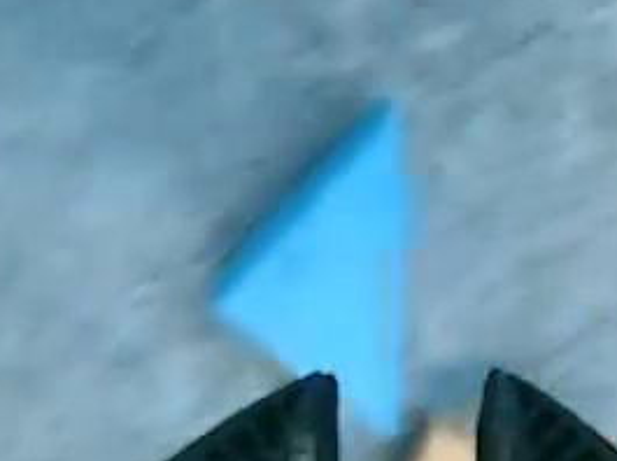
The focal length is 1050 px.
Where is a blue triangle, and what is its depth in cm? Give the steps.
Location: (310, 287)
Opposite edges: (228, 261), (402, 268)
Span in the image = sqrt((402 - 228)^2 + (268 - 261)^2) = 174 px
Physical span ≈ 2.3 cm
Depth = focal length * physical span / span in the image = 1050 * 2.3 / 174 = 13.9 cm
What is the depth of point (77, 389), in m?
0.144
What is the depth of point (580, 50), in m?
0.148
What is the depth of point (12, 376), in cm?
14.1
